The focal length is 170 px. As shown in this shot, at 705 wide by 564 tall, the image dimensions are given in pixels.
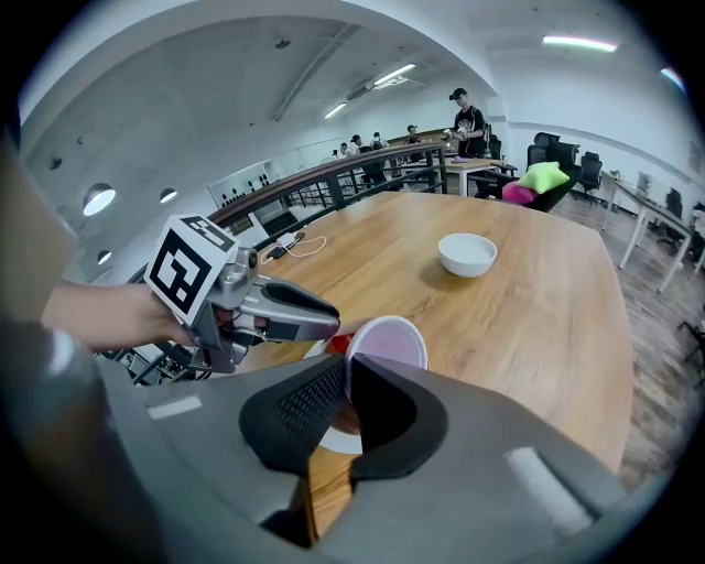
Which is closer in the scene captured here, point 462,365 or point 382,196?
point 462,365

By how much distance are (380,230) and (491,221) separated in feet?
1.083

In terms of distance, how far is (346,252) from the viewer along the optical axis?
1.428ft

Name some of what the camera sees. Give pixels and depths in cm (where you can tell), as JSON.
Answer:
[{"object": "bowl", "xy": [466, 253], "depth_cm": 27.3}, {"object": "plate", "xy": [334, 442]}]

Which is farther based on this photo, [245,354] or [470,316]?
[470,316]

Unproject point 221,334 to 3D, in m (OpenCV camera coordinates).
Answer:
(-0.137, 0.063, 0.143)

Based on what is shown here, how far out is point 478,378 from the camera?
14.1 cm

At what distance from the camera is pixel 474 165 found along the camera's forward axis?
1275 millimetres

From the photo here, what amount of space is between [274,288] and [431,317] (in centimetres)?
21.5

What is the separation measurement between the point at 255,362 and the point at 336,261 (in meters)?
0.282

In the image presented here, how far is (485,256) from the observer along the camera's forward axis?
0.242 m

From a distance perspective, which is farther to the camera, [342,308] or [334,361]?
[342,308]

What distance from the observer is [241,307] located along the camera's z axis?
0.414ft

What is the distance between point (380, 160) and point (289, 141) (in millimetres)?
6093

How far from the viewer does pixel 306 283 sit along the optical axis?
0.371 meters

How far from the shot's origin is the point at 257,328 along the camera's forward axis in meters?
0.143

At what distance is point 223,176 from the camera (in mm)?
4389

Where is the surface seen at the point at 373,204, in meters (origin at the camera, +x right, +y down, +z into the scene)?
(0.104, -0.332, 0.735)
